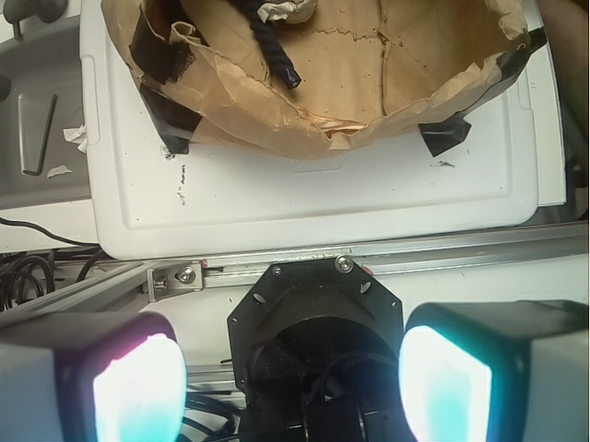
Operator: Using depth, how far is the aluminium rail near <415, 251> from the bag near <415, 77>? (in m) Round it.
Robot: 0.16 meters
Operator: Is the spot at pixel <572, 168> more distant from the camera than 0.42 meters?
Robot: no
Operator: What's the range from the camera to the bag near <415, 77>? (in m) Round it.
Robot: 0.27 meters
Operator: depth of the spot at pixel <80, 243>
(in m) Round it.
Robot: 0.30 meters
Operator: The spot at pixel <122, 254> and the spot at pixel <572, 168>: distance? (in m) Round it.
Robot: 0.45 meters
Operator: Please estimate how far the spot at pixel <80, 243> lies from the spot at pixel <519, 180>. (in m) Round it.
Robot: 0.44 meters
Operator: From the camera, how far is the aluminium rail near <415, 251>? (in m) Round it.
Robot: 0.28 meters
